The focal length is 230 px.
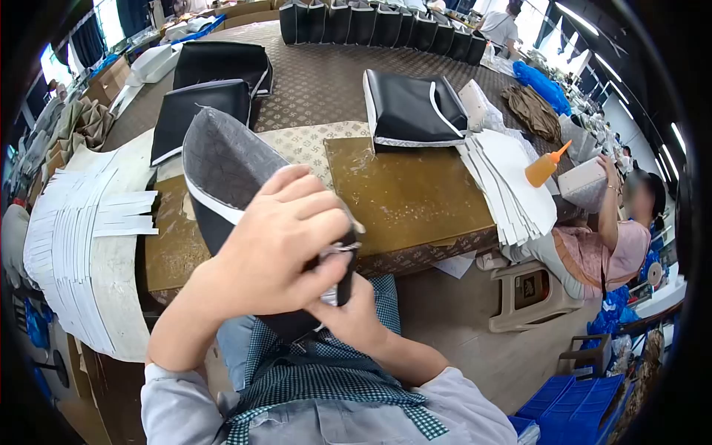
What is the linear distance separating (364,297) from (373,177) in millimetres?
339

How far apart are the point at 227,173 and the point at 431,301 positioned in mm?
1183

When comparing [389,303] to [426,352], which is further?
[389,303]

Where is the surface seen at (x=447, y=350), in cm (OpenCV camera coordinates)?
(59.6, 77.2, 111.0)

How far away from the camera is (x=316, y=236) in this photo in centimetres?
14.3

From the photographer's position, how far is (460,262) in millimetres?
1109

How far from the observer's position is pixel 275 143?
555mm

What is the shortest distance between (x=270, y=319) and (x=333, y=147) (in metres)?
0.469

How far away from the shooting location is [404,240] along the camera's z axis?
1.517 ft

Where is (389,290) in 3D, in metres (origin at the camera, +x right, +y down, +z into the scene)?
(0.113, 0.186, 0.594)

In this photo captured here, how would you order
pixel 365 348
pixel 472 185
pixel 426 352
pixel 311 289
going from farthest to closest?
pixel 472 185 > pixel 426 352 > pixel 365 348 > pixel 311 289

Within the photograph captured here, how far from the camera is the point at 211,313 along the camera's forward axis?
0.506 feet

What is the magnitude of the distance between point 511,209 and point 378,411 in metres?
0.574

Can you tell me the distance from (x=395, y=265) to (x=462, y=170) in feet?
1.141

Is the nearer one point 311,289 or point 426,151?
point 311,289

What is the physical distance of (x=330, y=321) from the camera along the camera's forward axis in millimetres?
238

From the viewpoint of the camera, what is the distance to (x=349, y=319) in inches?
9.48

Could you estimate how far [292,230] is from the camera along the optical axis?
13.6 cm

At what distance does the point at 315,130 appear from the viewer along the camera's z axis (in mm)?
584

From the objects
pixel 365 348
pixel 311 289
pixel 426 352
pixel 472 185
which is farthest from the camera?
pixel 472 185

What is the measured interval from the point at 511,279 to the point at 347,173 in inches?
47.75

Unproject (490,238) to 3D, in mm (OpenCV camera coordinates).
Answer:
(398, 46, 542)
